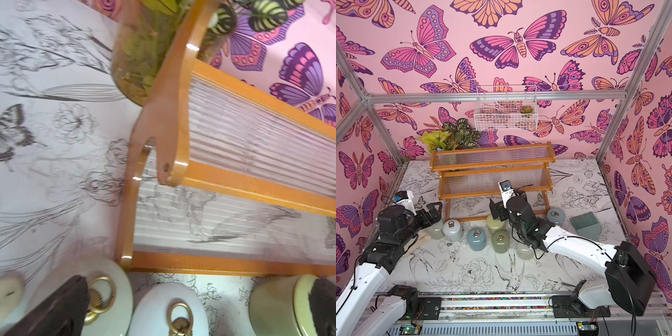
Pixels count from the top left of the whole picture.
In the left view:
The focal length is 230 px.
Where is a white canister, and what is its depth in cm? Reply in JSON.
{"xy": [167, 324], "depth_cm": 18.6}
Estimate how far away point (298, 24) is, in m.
0.492
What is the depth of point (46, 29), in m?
0.371
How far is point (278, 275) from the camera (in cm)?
36.3
